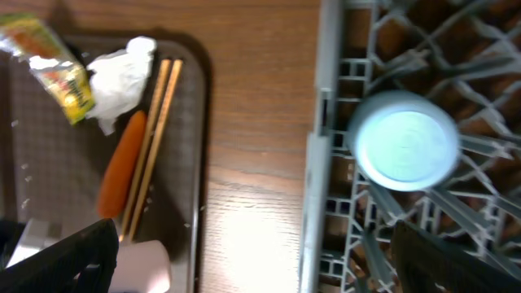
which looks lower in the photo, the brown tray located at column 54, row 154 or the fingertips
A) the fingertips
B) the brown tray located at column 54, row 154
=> A
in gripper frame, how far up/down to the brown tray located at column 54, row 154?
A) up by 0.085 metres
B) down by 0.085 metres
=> B
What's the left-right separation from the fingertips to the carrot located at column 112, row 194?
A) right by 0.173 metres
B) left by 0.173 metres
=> B
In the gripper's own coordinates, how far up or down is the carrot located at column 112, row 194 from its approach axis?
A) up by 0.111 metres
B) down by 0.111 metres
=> B
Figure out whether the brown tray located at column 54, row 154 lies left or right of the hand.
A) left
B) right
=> A
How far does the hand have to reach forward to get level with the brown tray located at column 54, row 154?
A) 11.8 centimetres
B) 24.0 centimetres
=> B
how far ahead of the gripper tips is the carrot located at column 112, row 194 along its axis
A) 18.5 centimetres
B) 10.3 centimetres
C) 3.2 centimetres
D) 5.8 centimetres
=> A
